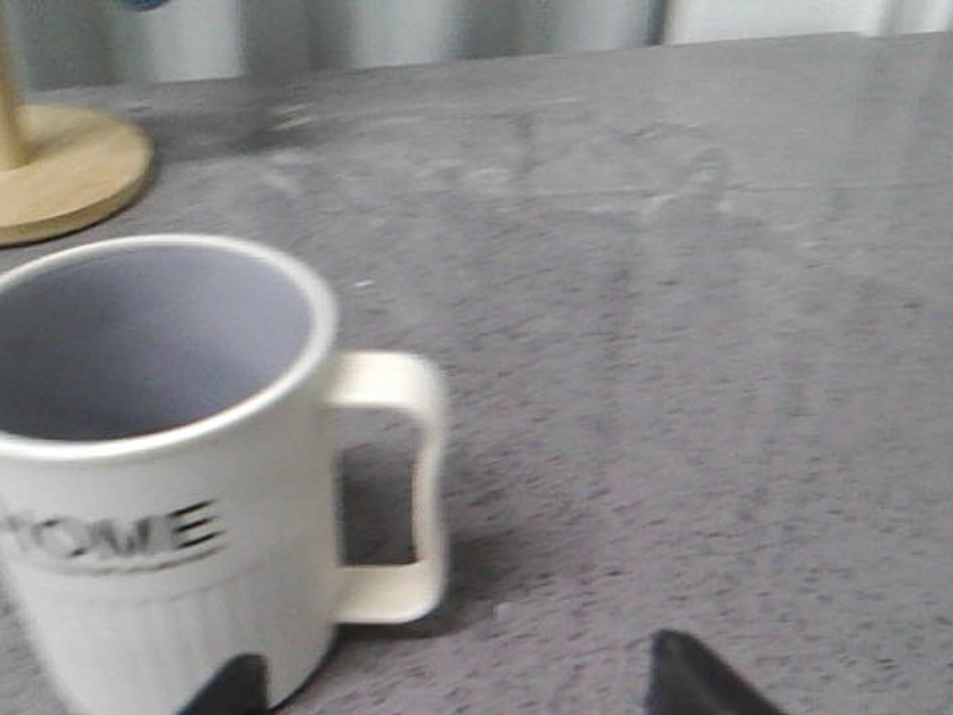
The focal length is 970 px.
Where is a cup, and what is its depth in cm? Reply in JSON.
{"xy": [149, 478], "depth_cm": 16.5}
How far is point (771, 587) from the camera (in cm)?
25.7
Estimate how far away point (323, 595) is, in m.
0.23
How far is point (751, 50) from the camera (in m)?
0.59
